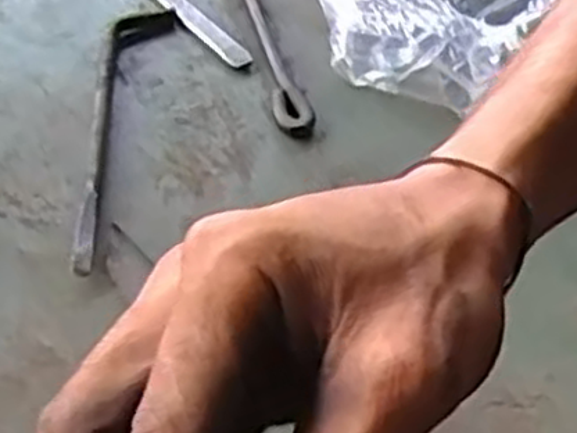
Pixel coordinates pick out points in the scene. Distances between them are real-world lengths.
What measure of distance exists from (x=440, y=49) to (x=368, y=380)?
0.540 m

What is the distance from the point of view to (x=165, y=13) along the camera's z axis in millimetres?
750

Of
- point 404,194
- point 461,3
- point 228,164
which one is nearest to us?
point 404,194

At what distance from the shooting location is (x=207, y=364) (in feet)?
0.651

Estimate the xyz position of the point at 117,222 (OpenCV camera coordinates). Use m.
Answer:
(-0.110, 0.004, 0.597)

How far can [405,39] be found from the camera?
2.353 ft

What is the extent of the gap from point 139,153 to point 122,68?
3.60 inches

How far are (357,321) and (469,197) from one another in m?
0.058

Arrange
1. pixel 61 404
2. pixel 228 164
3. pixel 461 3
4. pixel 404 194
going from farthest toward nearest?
pixel 461 3
pixel 228 164
pixel 404 194
pixel 61 404

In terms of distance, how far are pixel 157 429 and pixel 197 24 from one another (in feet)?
1.922

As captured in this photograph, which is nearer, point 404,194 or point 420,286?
point 420,286

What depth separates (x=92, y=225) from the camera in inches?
23.12

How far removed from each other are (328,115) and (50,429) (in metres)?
0.516

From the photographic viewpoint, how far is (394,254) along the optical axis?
221 millimetres

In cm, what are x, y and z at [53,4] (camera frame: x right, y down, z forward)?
(-19.1, -17.2, 75.2)

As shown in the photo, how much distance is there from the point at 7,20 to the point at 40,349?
1.050 ft

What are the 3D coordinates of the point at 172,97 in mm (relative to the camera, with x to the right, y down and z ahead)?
(-86, -88, 692)

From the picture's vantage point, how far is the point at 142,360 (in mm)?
217

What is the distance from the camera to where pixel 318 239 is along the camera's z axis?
0.216 m

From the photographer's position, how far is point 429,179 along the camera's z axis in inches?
10.16

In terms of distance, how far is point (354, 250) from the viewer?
0.714 feet
